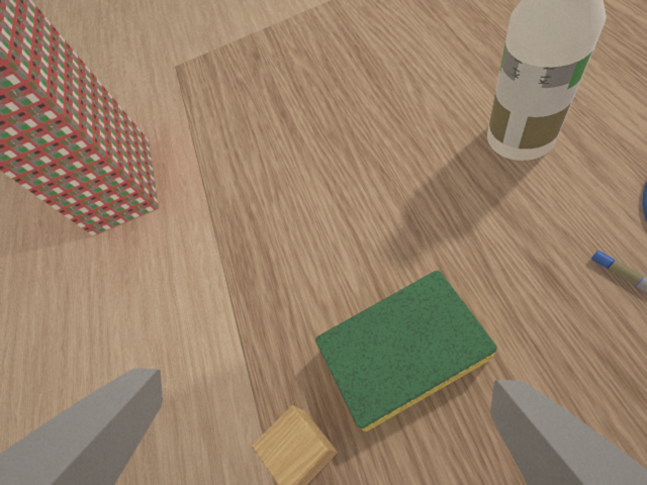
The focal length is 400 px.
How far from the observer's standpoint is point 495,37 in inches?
17.45

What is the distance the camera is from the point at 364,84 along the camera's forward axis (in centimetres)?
45.2

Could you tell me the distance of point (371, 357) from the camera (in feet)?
0.903

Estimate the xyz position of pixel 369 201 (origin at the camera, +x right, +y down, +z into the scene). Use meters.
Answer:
(0.043, -0.038, 0.373)

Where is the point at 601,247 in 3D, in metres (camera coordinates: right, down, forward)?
(0.214, 0.004, 0.308)

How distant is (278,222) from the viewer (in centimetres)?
38.4

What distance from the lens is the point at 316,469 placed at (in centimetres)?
26.1

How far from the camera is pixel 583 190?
1.094 feet

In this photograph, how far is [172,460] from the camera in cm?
118.7

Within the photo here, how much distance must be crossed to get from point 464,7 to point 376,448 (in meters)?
0.489

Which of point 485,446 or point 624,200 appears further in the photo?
point 624,200

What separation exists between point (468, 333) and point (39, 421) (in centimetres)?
158.9

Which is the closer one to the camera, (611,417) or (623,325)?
(611,417)

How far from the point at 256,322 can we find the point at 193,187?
1.493m

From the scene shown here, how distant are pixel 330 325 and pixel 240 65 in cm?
37.4

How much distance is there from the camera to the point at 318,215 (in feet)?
1.239

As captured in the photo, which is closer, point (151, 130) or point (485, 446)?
point (485, 446)

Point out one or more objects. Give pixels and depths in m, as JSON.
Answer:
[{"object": "sponge", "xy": [403, 350], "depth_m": 0.273}, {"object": "bottle", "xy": [541, 73], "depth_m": 0.282}, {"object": "block", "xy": [294, 449], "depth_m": 0.251}]
